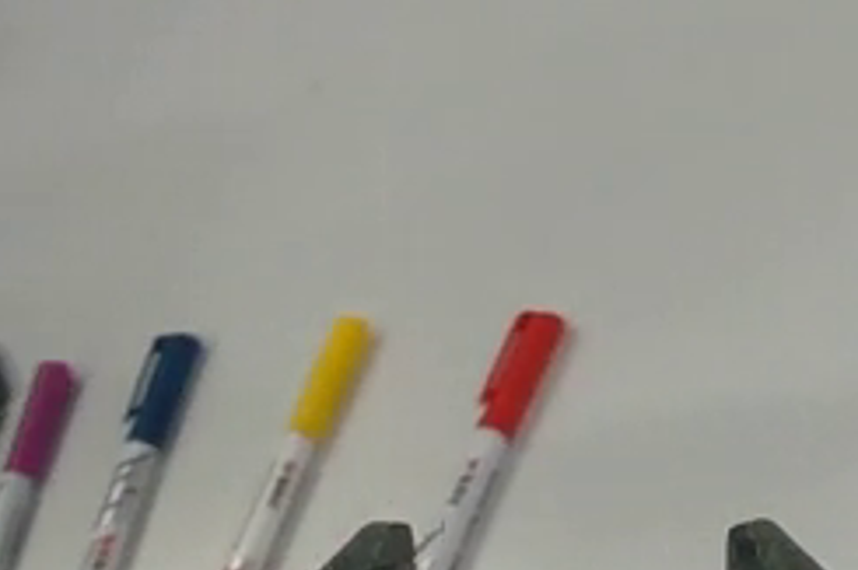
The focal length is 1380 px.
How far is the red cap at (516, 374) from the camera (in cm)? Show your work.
Physical span ~ 3.9 cm
Edge pixels: (490, 429), (546, 313)
Span in pixels = sqrt((546 - 490)**2 + (429 - 313)**2) = 129 px
Depth = focal length * physical span / span in pixels = 1380 * 3.9 / 129 = 41.7 cm
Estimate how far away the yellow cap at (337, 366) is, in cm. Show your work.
Physical span ~ 4.1 cm
Edge pixels: (303, 435), (361, 319)
Span in pixels = sqrt((361 - 303)**2 + (435 - 319)**2) = 130 px
Depth = focal length * physical span / span in pixels = 1380 * 4.1 / 130 = 43.5 cm
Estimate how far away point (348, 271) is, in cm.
45.6
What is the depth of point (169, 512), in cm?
43.1
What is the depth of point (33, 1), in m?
0.590
